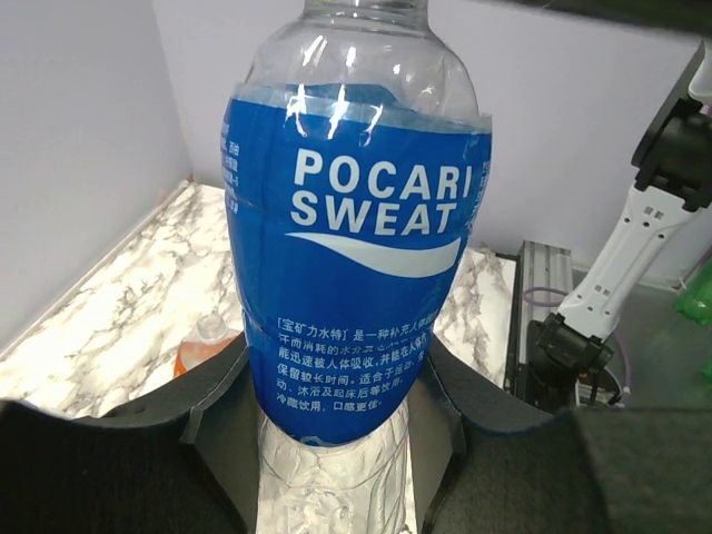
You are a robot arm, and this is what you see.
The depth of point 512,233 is 34 in.
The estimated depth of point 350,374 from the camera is 4 in.
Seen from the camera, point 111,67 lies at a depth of 28 in.
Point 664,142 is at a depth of 16 in.
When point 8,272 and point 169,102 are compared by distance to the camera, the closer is point 8,272.
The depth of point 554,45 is 25 in.
